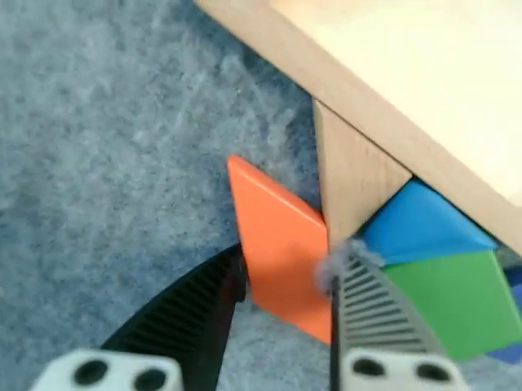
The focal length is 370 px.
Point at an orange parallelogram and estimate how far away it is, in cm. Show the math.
Location: (277, 237)
Edges: (243, 255), (327, 240)
Span in pixels = √((327 - 243)² + (255 - 240)²) = 85 px
Actual span ≈ 2.6 cm
Depth = focal length · actual span / span in pixels = 370 · 2.6 / 85 = 11.3 cm
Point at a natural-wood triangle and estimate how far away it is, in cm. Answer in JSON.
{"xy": [351, 175], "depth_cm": 10.2}
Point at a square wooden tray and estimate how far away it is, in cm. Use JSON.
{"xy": [351, 89], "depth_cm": 8.9}
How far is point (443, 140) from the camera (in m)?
0.099
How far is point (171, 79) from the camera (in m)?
0.095
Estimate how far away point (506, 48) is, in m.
0.090
